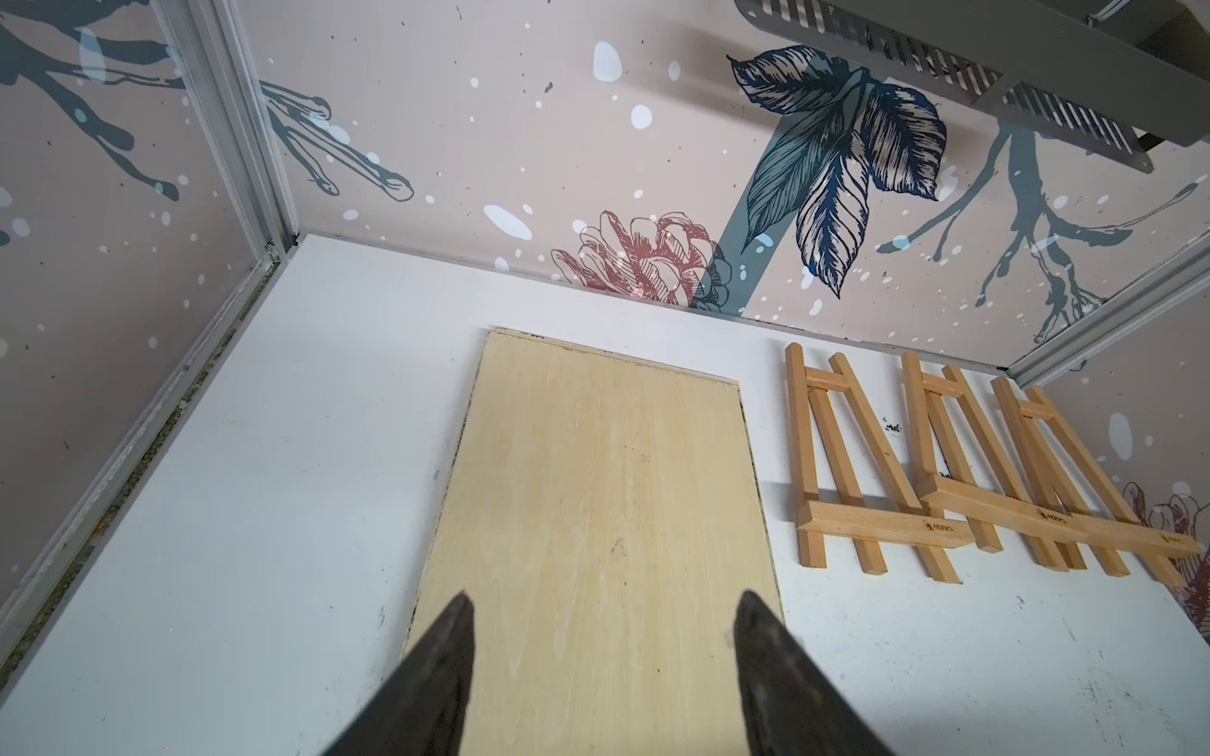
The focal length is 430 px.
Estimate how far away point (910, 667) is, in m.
0.393
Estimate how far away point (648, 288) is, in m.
0.623
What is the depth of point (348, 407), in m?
0.392
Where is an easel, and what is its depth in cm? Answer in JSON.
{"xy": [934, 533], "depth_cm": 43.0}
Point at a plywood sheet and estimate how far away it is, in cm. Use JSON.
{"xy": [602, 542], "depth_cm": 35.9}
